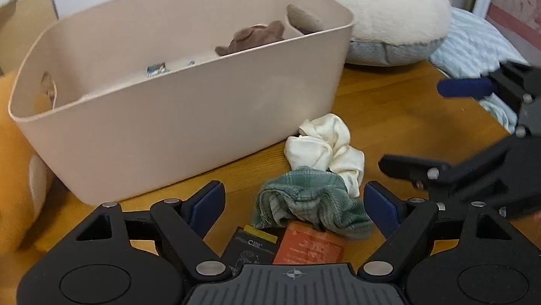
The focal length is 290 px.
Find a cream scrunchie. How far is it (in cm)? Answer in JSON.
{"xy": [328, 148], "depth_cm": 22.6}
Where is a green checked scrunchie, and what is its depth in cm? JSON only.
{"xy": [315, 202], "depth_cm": 15.8}
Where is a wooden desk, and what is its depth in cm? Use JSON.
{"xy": [402, 112], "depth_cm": 33.1}
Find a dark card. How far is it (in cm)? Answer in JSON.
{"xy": [252, 248], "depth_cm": 16.0}
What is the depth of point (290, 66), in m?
0.202
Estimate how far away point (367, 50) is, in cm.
33.9
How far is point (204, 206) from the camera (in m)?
0.114
